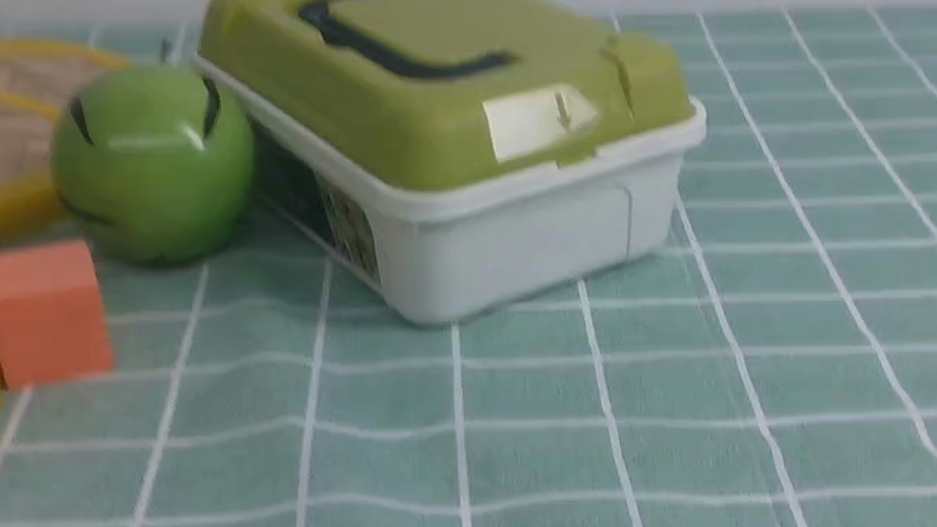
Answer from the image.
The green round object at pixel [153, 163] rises 6.7 centimeters from the table.
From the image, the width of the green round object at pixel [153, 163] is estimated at 7.2 centimeters.
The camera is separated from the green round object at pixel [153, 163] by 46.5 centimeters.
